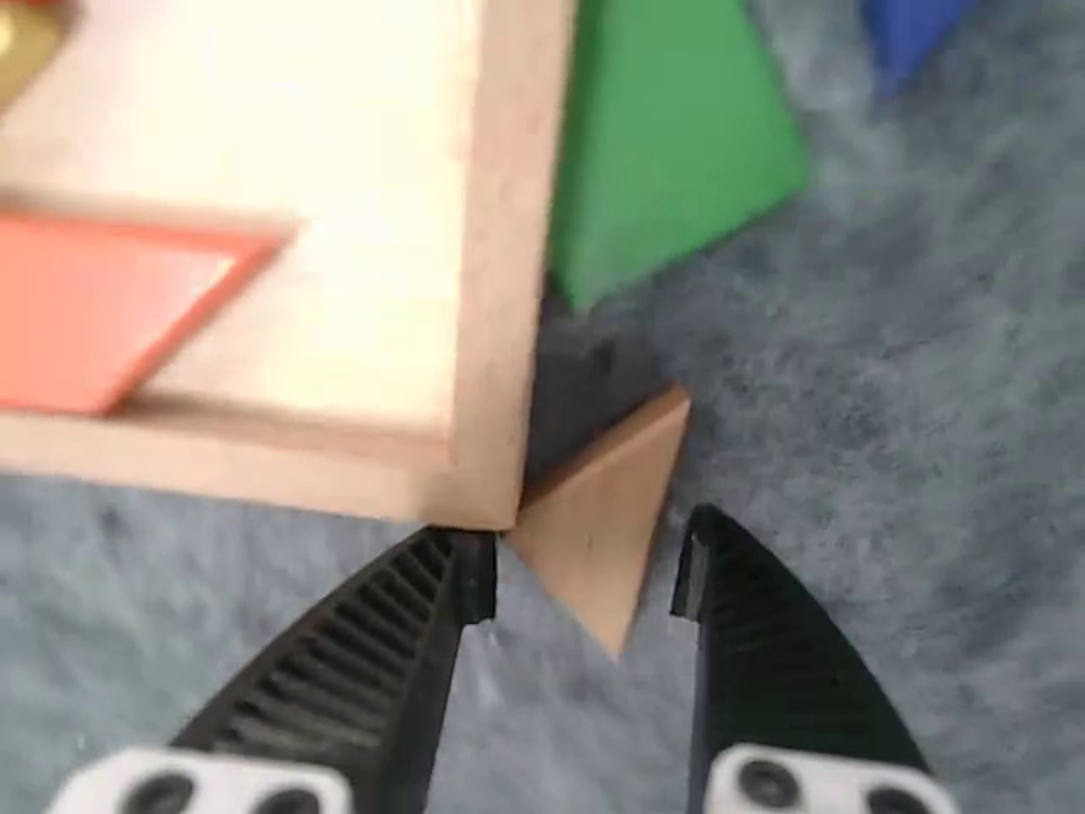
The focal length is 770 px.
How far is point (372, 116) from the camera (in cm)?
9.9
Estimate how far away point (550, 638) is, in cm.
13.8
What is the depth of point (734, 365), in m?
0.117
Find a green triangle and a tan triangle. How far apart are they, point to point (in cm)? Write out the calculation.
Green triangle: pixel (670, 136), depth ≈ 9.6 cm
Tan triangle: pixel (600, 511), depth ≈ 11.9 cm
Gap across the image ≈ 5.0 cm
Depth gap = 11.9 - 9.6 = 2.3 cm
Straight-line distance = √(gap across the image² + depth gap²) = √(5.0² + 2.3²) = 5.5 cm
